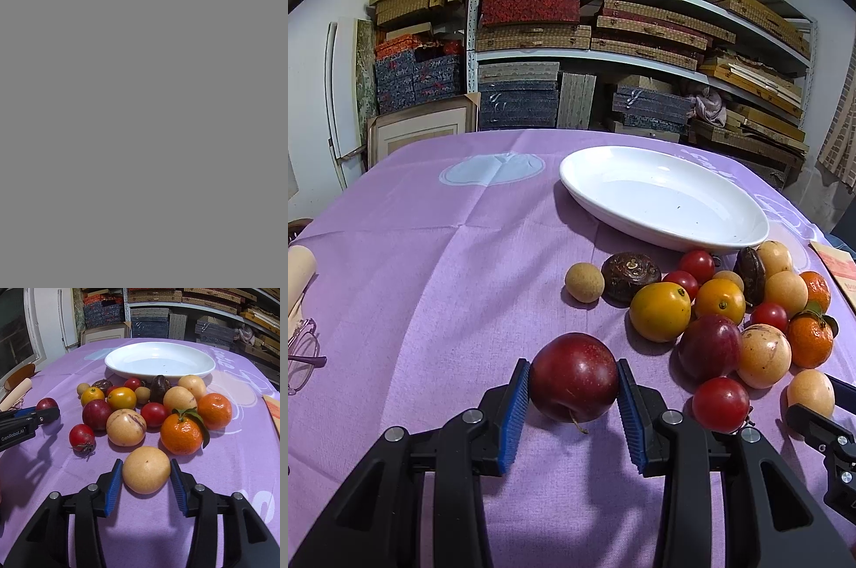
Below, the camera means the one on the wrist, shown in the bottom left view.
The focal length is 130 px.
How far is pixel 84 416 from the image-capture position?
15.3 centimetres

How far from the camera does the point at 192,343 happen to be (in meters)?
0.524

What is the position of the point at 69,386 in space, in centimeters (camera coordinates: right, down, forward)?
(-16.5, -9.6, 26.8)

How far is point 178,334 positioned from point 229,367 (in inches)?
41.39

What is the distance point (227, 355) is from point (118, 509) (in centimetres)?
66.4

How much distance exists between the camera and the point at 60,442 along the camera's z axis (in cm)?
16.2

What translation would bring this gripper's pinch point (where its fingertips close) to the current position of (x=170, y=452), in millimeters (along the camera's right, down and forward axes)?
(28, -11, 15)

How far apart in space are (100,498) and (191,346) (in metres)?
0.625

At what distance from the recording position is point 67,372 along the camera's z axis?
34.2cm

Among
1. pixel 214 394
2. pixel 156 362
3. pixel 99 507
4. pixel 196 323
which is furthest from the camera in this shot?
pixel 196 323

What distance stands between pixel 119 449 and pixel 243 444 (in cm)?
16.7

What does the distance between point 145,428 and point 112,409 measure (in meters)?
0.054

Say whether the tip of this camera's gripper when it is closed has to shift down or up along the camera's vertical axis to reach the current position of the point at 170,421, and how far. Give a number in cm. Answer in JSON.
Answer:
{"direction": "up", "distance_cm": 4.5}

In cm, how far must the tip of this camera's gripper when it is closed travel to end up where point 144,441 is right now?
3.7

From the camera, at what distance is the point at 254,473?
110 millimetres

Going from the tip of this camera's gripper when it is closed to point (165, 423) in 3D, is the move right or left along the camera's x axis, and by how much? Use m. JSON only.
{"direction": "right", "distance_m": 0.019}

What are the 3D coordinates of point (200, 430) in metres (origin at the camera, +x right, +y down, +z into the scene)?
(0.059, 0.002, 0.119)

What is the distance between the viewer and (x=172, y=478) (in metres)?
0.106

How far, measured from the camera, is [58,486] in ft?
0.394

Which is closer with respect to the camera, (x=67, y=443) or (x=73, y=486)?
(x=73, y=486)

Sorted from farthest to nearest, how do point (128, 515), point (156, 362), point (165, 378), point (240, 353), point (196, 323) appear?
point (196, 323) → point (240, 353) → point (156, 362) → point (165, 378) → point (128, 515)

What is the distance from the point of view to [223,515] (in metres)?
0.058

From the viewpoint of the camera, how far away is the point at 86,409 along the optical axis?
15.0 cm

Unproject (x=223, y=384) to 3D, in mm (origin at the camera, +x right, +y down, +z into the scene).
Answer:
(186, -99, 242)

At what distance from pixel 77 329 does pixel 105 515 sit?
1842 millimetres

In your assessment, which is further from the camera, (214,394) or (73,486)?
(214,394)

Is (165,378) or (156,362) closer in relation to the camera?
(165,378)
